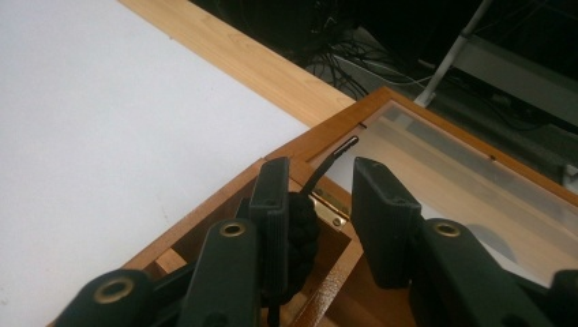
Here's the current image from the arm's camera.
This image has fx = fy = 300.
Q1. Point [41, 47] to point [93, 210], how far?
[A] 18.8 cm
[B] 9.6 cm
[C] 4.9 cm
A1. [A]

Q2. Depth of point [41, 47] from the viewer?
[A] 240.4 cm
[B] 114.7 cm
[C] 26.1 cm
[D] 54.8 cm
A2. [C]

Q3. Estimate the distance between the camera and point [93, 210].
[A] 3.9 cm
[B] 6.5 cm
[C] 17.5 cm
[D] 10.7 cm
A3. [C]

Q4. depth of point [442, 112]
[A] 70.1 cm
[B] 226.3 cm
[C] 103.6 cm
[D] 153.1 cm
A4. [D]

Q5. Camera-wise, point [465, 124] or point [241, 185], which is closer?
[A] point [241, 185]
[B] point [465, 124]
A5. [A]

Q6. At what distance from the camera does point [169, 78] appear?
[A] 59.1 cm
[B] 17.9 cm
[C] 39.7 cm
[D] 26.7 cm
A6. [D]

Q7. Find the real distance, not the image one, between point [465, 124] and point [442, 112].
[A] 12.7 cm
[B] 66.8 cm
[C] 22.1 cm
[D] 38.4 cm
A7. [A]

